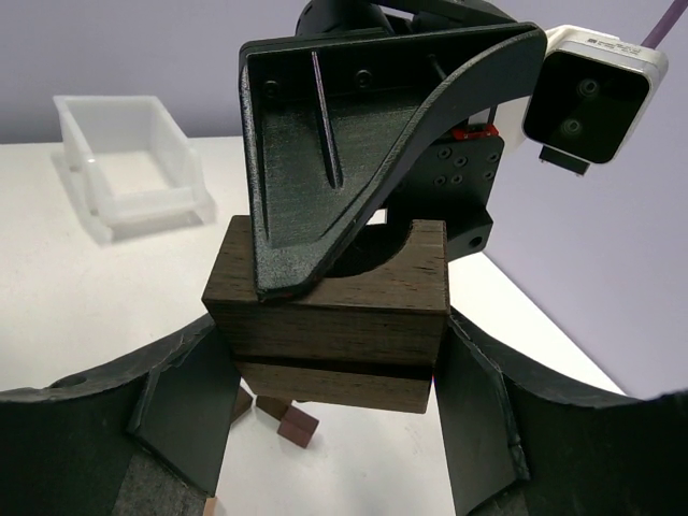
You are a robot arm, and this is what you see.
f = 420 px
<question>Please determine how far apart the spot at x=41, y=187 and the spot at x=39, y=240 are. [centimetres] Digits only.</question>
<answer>9.2</answer>
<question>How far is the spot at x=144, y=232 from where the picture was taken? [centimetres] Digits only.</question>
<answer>48.8</answer>
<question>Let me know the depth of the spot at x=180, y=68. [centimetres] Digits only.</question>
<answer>62.4</answer>
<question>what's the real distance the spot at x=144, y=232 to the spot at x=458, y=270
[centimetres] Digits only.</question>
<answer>42.1</answer>
